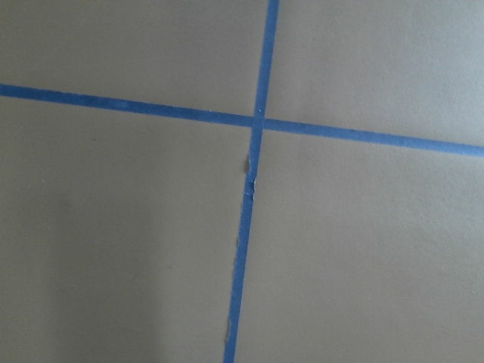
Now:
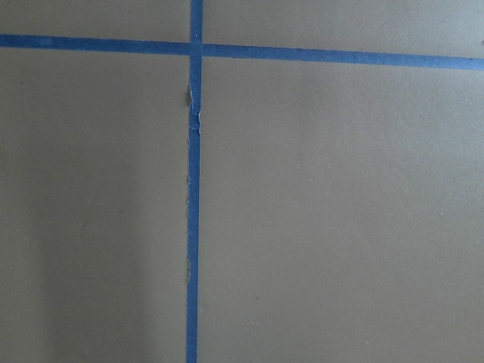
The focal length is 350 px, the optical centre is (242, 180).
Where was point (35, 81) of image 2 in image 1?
[107, 139]
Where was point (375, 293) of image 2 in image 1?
out of view
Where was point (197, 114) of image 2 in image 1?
[253, 181]
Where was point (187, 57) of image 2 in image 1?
[250, 129]
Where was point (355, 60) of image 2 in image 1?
[401, 143]
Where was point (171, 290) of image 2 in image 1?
[210, 349]
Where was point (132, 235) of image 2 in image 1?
[179, 292]
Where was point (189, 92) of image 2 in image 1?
[248, 161]
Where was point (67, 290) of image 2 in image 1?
[109, 342]
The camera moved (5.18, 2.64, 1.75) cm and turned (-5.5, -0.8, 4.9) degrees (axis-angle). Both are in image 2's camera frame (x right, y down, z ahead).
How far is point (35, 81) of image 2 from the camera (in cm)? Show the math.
Match in image 1: (107, 139)
Lens distortion: small
With the camera's turn undone = (107, 139) rotated by (5.5, 0.8, -4.9) degrees = (106, 116)
Parallax in x = 106 − 35 = 71 px
Pixels from centre = 106 − 242 = -136 px
Depth = (focal length × move right − pixels from centre × move ahead) ÷ parallax = (350 × 5.18 − (-136) × 1.75) ÷ 71 = (1813 − (-238)) ÷ 71 = 2051 ÷ 71 = 28.9 cm
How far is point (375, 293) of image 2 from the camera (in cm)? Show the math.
Match in image 1: out of view, so can't triangulate
Estimated depth ≈ 33.8 cm
